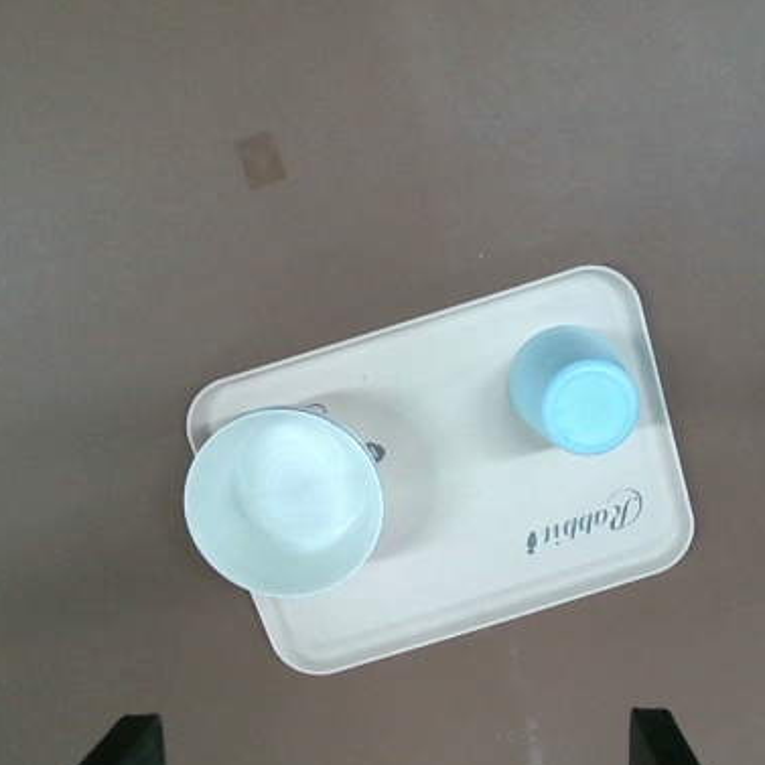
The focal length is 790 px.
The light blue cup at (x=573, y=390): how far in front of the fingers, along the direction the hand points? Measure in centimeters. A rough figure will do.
Approximately 28 cm
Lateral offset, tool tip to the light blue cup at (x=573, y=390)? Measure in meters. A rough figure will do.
Right by 0.08 m
